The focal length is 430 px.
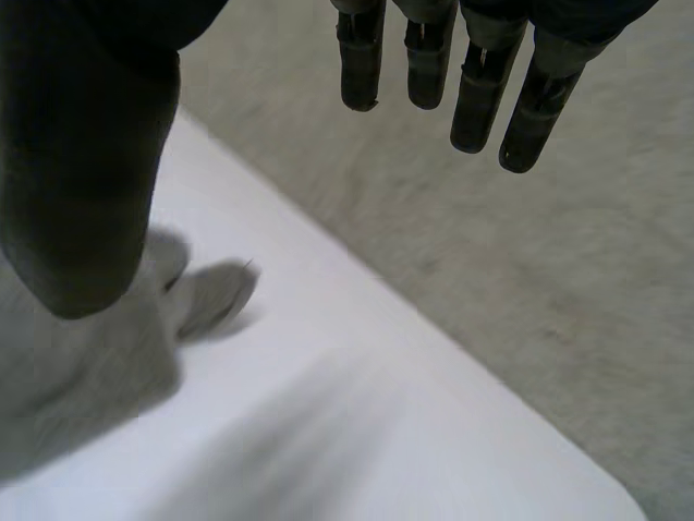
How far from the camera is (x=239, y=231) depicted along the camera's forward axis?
62.2 cm

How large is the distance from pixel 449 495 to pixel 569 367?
31.0 centimetres

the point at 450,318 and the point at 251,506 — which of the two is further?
the point at 450,318

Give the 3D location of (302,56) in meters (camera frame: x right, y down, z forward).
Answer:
(-0.076, -0.346, 0.720)

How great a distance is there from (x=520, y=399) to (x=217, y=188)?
0.578m

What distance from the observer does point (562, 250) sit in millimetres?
592

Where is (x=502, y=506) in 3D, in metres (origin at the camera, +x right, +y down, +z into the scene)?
(0.160, 0.252, 0.440)

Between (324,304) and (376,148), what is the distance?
0.274m

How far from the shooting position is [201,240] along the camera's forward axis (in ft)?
1.840

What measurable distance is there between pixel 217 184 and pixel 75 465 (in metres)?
0.502

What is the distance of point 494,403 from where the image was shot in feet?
1.967

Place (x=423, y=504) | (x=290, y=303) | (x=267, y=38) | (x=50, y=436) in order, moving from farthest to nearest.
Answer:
(x=267, y=38), (x=290, y=303), (x=423, y=504), (x=50, y=436)

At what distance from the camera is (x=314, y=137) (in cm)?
73.9

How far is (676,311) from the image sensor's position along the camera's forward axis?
54.4 centimetres

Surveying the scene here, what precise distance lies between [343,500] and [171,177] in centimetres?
51.7

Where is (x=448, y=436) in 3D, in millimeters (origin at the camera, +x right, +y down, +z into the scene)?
(114, 198, 483)

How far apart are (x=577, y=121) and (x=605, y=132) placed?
0.116 feet

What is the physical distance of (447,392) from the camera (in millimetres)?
558

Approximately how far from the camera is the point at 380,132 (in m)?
0.682

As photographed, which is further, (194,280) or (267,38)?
(267,38)

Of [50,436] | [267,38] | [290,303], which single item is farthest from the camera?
[267,38]

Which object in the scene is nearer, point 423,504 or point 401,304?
point 423,504

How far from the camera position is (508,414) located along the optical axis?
23.62 inches
